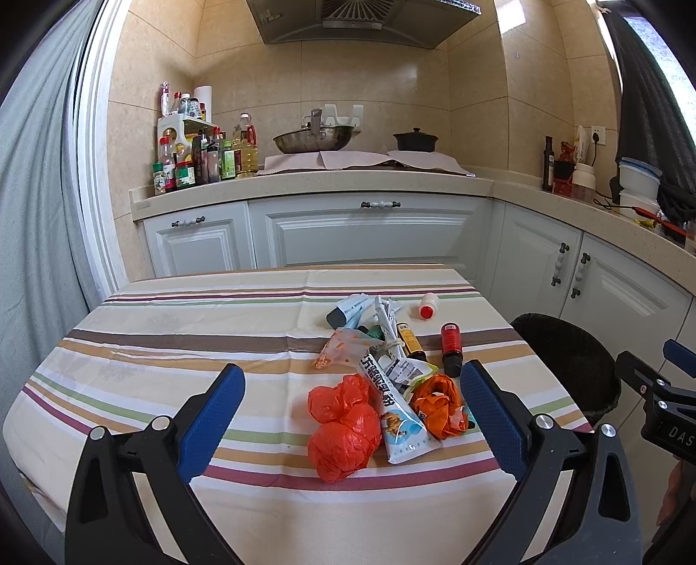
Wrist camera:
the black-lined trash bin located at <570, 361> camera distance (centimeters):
42.2
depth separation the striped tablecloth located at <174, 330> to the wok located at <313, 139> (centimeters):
49.4
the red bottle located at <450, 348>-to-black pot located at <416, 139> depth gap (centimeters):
65.0
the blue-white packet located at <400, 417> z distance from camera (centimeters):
18.8
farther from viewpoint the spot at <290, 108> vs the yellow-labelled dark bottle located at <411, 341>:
spot at <290, 108>
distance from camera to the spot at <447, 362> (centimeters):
25.5
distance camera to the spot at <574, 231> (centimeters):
47.8
